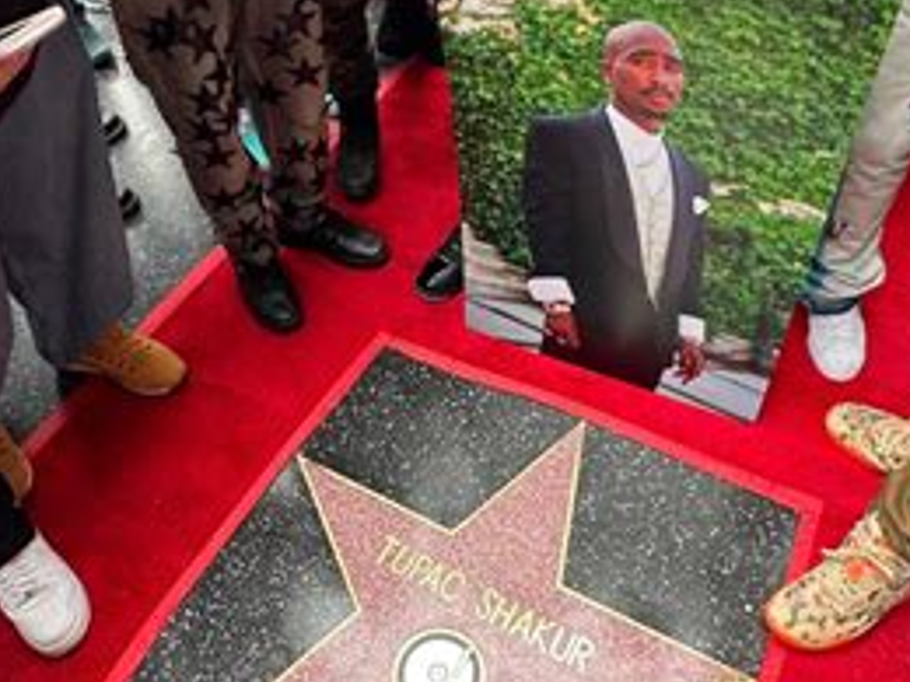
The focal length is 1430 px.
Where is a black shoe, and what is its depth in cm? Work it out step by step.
Location: (341, 243)
Endpoints: (281, 229), (390, 253)
Apparent size = sqrt((390 - 281)^2 + (253 - 229)^2) = 112 px
Real size ≈ 20.0 cm
Distance = focal length * real size / apparent size = 1430 * 20.0 / 112 = 255.4 cm
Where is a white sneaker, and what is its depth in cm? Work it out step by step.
Location: (40, 599)
Endpoints: (15, 557), (71, 648)
Apparent size = sqrt((71 - 15)^2 + (648 - 557)^2) = 107 px
Real size ≈ 15.7 cm
Distance = focal length * real size / apparent size = 1430 * 15.7 / 107 = 209.8 cm
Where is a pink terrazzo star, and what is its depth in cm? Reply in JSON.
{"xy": [467, 659], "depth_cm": 209.2}
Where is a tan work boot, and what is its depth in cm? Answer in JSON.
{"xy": [845, 592], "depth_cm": 203.1}
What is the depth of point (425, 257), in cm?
261.1
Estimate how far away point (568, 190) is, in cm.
212.0
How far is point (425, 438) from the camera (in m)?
2.353
